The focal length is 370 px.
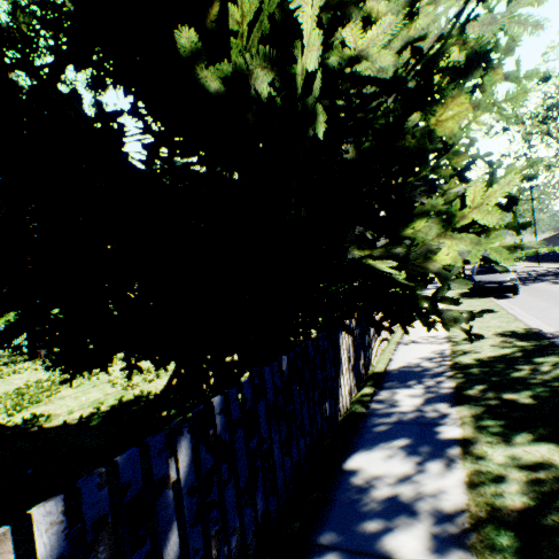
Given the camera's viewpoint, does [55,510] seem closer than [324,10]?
Yes

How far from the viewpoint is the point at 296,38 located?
3.91 meters

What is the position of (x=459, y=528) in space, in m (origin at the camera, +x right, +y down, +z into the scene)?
(1.30, 1.81, 2.62)

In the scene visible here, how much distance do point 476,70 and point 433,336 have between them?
7.99 metres

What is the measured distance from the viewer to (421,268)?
3.44m

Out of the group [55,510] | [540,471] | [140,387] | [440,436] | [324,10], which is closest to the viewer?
[55,510]

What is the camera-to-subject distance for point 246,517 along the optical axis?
2.57m

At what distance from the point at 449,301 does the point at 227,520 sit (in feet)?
8.28

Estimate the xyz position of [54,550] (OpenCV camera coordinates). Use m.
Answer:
(-0.84, 1.02, 1.36)

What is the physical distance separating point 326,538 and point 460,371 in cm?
462

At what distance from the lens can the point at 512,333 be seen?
888 cm

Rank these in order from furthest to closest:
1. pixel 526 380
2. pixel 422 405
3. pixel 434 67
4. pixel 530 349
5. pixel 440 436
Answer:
pixel 530 349 → pixel 526 380 → pixel 422 405 → pixel 440 436 → pixel 434 67

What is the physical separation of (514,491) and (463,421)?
4.66 ft

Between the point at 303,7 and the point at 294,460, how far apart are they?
354cm

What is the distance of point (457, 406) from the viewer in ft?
15.8

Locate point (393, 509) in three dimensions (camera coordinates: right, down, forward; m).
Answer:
(0.91, 1.85, 2.92)

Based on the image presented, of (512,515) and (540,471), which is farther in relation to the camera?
(540,471)

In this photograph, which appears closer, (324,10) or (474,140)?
(324,10)

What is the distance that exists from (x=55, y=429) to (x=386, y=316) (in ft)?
18.6

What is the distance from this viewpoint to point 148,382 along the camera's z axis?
8390 millimetres

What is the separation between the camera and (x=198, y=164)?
15.4ft

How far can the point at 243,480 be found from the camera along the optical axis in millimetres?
2599

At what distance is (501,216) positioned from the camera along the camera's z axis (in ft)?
9.82
